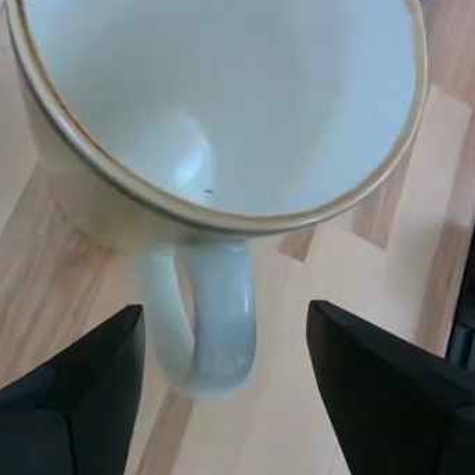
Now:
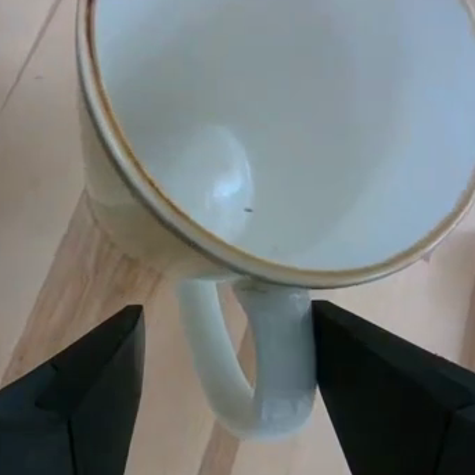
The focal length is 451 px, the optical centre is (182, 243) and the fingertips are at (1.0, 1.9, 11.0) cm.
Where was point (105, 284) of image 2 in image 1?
[56, 255]
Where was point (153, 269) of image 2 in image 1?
[103, 245]
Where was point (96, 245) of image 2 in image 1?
[48, 216]
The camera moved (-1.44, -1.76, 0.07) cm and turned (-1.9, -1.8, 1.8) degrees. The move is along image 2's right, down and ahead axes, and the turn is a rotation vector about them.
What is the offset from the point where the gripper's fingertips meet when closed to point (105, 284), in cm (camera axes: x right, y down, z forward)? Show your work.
Same point in image 1: (56, 255)
Lens distortion: small
Without the rotation = (56, 255) rotated by (1.9, 1.8, -1.8) degrees = (71, 244)
Parallax in y = 244 - 284 = -40 px
Pixels from centre = 244 - 243 = 1 px
Depth = (focal length * move down - pixels from centre * move ahead) / parallax = (451 * (-1.76) - 1 * 0.07) / (-40) = (-793.76 - 0.07) / (-40) = -793.83 / (-40) = 19.8 cm
Right of the camera = (x - centre x) * depth / focal length = (105 - 182) * 19.8 / 451 = -3.4 cm
Down from the camera = (y - centre y) * depth / focal length = (284 - 243) * 19.8 / 451 = 1.8 cm
From the fingertips = (right, down, depth) - fingertips = (-3.4, 1.8, 19.8) - (1.0, 1.9, 11.0) = (-4.4, -0.1, 8.8) cm
Between the fingers? no
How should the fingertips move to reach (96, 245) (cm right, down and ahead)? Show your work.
Same point in image 1: (48, 216)
Lens distortion: small
Without the rotation = (48, 216) rotated by (1.9, 1.8, -1.8) degrees = (62, 205)
Parallax in y = 205 - 245 = -40 px
Pixels from centre = 205 - 243 = -38 px
Depth = (focal length * move down - pixels from centre * move ahead) / parallax = (451 * (-1.76) - (-38) * 0.07) / (-40) = (-793.76 - (-2.66)) / (-40) = -791.1 / (-40) = 19.8 cm
Right of the camera = (x - centre x) * depth / focal length = (96 - 182) * 19.8 / 451 = -3.8 cm
Down from the camera = (y - centre y) * depth / focal length = (245 - 243) * 19.8 / 451 = 0.1 cm
From the fingertips = (right, down, depth) - fingertips = (-3.8, 0.1, 19.8) - (1.0, 1.9, 11.0) = (-4.8, -1.8, 8.8) cm
Between the fingers? no
